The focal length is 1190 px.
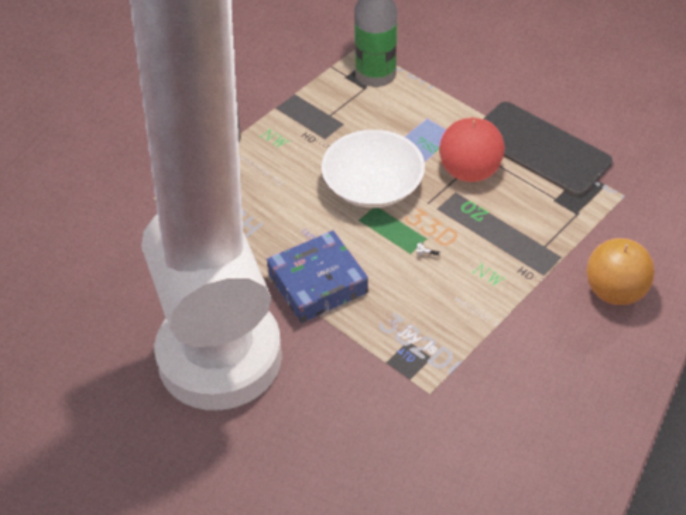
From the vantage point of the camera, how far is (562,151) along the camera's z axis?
133.0 centimetres

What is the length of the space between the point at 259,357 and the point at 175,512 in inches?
6.28

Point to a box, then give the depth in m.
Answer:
[318,275], 1.199 m

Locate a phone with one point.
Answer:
(548, 150)

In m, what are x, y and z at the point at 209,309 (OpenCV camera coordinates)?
(-0.113, 0.044, 1.028)

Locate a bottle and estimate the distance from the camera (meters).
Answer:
(376, 33), 1.353 meters

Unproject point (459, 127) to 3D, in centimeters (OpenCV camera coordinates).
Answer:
(12.5, -14.0, 127.9)

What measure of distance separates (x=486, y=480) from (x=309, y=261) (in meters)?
0.288

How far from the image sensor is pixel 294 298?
118.2 cm

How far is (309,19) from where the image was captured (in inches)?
59.12

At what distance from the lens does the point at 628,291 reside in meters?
1.161

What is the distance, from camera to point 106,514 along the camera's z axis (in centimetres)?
106.9

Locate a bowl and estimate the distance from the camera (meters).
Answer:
[373, 168], 1.325 meters

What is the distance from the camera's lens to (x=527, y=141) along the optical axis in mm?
1341

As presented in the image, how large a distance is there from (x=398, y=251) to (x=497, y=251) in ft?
0.341

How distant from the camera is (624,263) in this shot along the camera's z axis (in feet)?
3.798

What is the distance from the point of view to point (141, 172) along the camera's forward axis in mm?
1335
